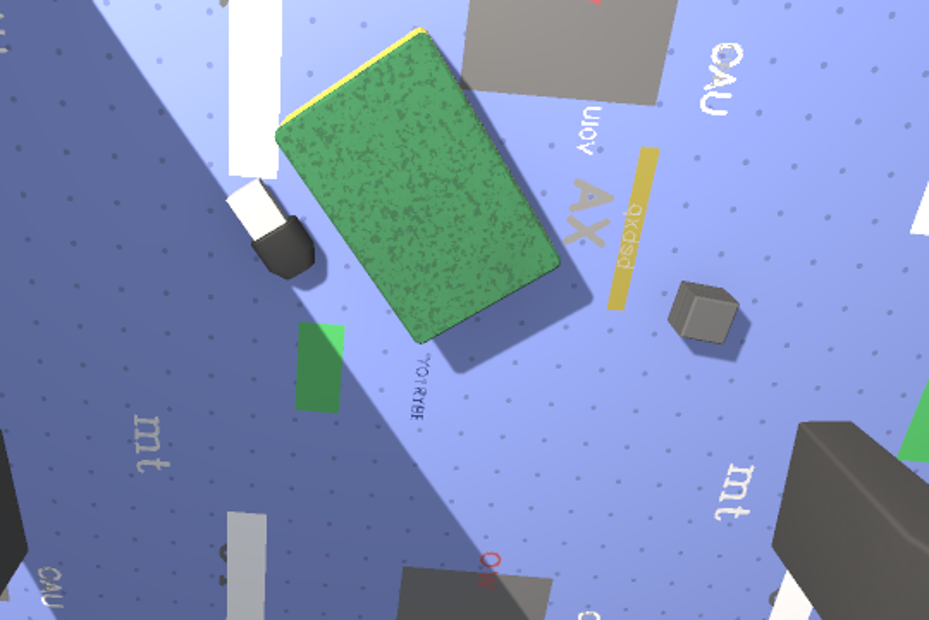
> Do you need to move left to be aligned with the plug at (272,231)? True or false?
True
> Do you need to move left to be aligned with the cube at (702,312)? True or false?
False
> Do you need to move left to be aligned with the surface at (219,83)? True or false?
True
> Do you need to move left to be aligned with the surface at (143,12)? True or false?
True
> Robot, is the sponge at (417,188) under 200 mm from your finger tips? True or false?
True
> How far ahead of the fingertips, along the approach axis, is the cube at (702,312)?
16.9 cm ahead.
